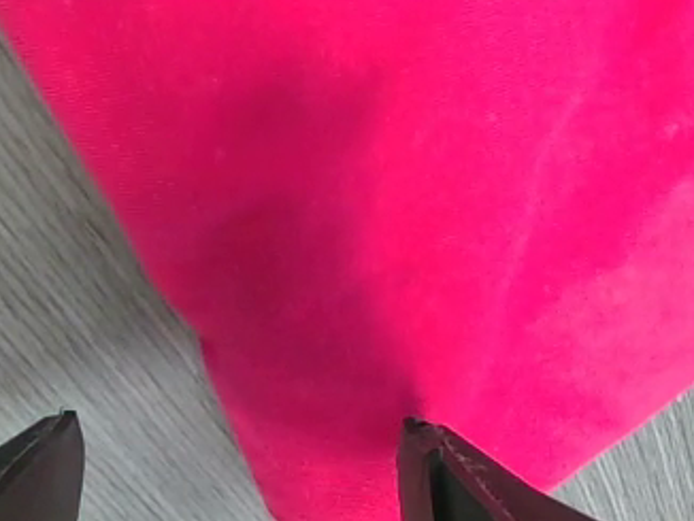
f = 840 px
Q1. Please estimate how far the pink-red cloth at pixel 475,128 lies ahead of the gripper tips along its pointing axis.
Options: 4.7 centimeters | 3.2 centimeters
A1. 4.7 centimeters

